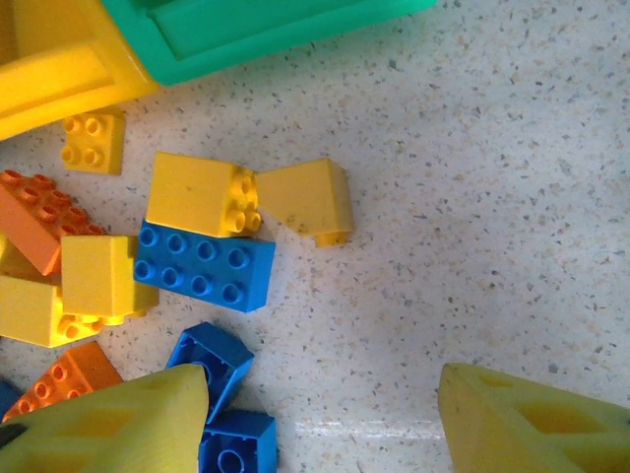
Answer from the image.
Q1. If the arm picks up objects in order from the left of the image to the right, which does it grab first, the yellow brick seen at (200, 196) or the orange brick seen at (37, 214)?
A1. The orange brick.

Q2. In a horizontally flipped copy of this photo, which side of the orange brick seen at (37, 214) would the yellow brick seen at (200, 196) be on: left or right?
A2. Left.

